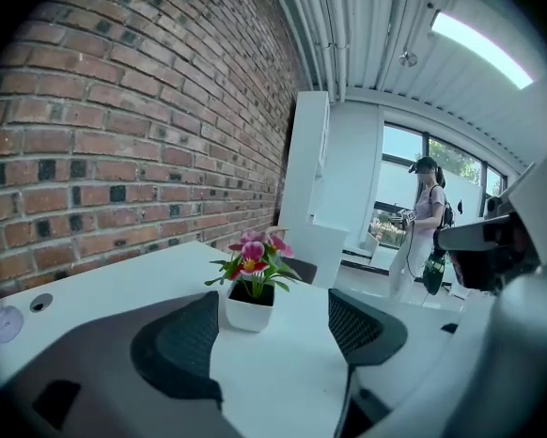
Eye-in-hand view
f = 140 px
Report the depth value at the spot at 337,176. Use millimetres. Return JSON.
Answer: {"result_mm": 1914}
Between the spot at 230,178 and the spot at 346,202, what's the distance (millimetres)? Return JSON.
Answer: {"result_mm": 1805}
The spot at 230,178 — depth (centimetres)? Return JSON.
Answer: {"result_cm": 64.6}
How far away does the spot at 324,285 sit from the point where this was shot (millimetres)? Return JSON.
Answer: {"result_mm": 1173}
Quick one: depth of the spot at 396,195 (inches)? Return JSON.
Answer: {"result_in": 73.6}
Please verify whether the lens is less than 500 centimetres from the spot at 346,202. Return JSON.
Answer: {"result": true}
